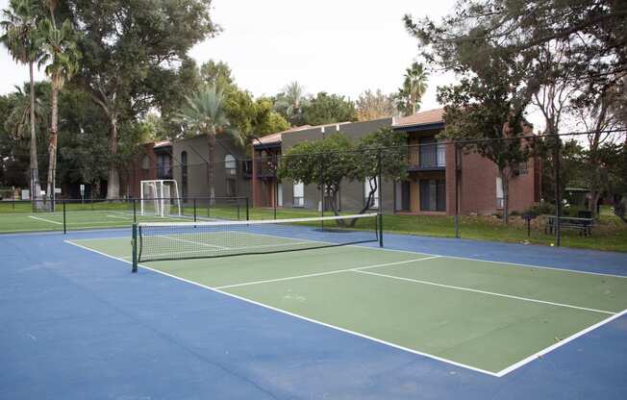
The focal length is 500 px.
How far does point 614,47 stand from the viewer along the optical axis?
1168 centimetres

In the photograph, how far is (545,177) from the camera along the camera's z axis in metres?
30.8

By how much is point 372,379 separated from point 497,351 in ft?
4.84

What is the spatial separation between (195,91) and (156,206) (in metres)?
15.1

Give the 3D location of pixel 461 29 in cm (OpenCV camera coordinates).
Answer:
(335, -387, 1135)

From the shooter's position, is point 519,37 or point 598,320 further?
point 519,37

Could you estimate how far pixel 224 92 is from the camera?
39.0 m

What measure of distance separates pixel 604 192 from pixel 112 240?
22.5m

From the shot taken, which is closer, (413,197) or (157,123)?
(413,197)

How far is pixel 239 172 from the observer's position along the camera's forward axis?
3828cm

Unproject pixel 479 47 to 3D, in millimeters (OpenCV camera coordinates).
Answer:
(3598, -3306, 10852)

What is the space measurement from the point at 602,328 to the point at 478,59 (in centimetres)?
668

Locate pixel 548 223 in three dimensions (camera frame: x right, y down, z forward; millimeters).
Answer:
(7820, 784, 16641)

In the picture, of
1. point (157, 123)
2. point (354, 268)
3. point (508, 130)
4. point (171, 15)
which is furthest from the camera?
point (157, 123)

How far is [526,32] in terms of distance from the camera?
1069cm

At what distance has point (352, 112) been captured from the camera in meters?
48.1

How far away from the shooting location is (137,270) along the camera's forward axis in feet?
32.3

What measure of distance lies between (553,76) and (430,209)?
15672mm

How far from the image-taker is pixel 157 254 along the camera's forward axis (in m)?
11.9

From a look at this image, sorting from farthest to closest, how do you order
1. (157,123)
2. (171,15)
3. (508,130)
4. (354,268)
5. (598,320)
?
(157,123) → (171,15) → (508,130) → (354,268) → (598,320)

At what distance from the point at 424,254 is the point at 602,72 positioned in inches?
259

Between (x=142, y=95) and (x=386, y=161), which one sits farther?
(x=142, y=95)

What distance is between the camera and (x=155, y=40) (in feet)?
122
